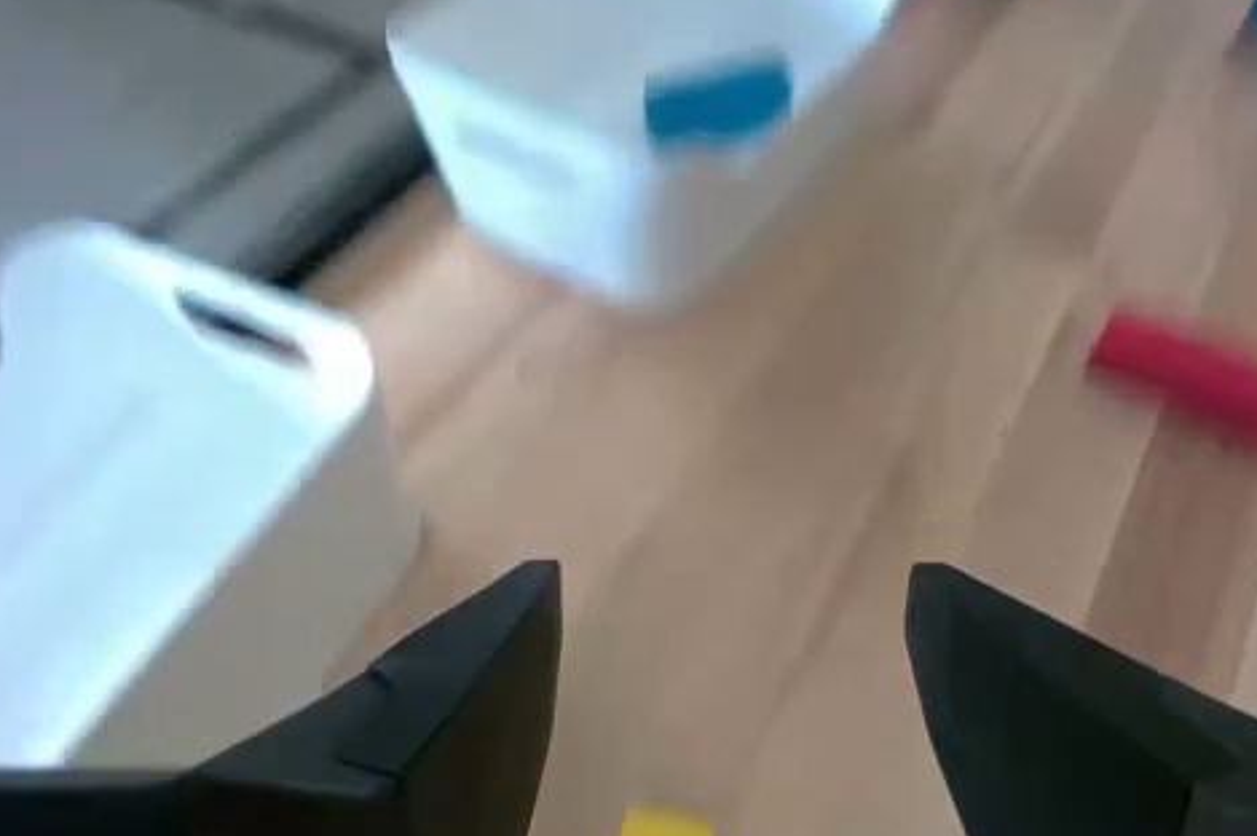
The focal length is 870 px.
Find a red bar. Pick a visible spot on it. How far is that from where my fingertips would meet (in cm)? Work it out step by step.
Where the fingertips would meet: pixel (751, 607), depth ~ 11.0 cm
Red bar: pixel (1244, 392), depth ~ 29.3 cm
Ahead = object depth - fingertip depth = 29.3 - 11.0 = 18.3 cm
Right of the fingertips ~ 18.6 cm
Down from the fingertips ~ -4.1 cm
Total distance = sqrt(ahead**2 + right**2 + down**2) = sqrt(18.3**2 + 18.6**2 + (-4.1)**2) = 26.4 cm
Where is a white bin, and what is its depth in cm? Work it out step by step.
Pixel: (532, 46)
Edge pixels: (427, 136), (842, 136)
Size in pixels = 842 - 427 = 415 px
True size ~ 17.3 cm
Depth = focal length * true size / size in pixels = 870 * 17.3 / 415 = 36.3 cm
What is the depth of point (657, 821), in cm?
22.6
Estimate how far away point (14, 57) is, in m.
2.09
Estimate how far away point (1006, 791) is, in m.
0.08
